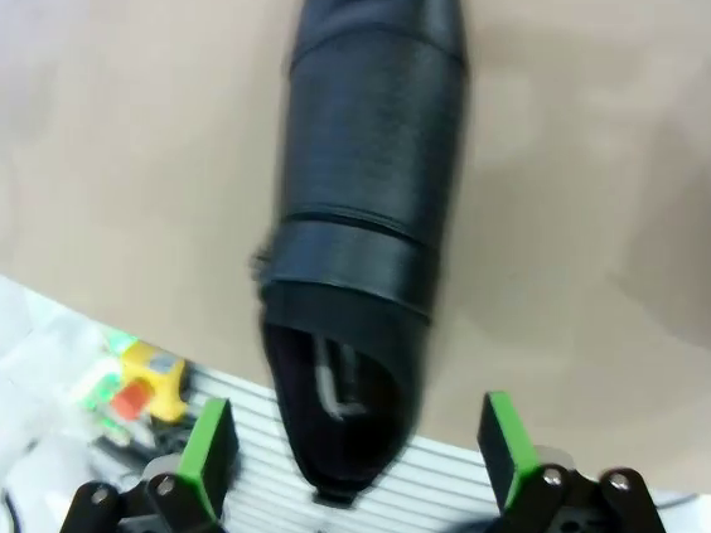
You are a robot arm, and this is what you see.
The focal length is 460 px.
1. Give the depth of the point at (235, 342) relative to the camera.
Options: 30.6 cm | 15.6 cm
30.6 cm
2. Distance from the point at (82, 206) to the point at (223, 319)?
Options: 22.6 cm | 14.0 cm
14.0 cm
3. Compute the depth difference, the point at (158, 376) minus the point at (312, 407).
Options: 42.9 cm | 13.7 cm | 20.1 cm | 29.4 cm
29.4 cm
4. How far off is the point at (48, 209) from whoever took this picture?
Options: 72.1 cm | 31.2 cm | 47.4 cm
31.2 cm
